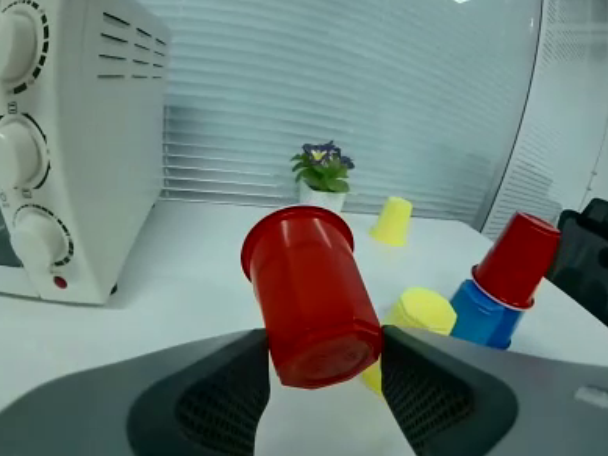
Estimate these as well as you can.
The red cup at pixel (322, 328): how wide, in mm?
The width of the red cup at pixel (322, 328) is 47 millimeters.
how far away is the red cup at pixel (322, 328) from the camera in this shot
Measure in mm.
The red cup at pixel (322, 328) is at a depth of 84 millimeters.
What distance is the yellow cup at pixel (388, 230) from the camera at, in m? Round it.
In this image, the depth of the yellow cup at pixel (388, 230) is roughly 0.42 meters.
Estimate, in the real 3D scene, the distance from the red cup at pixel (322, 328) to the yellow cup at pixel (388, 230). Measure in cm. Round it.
The yellow cup at pixel (388, 230) lies at a distance from the red cup at pixel (322, 328) of about 35 centimeters.
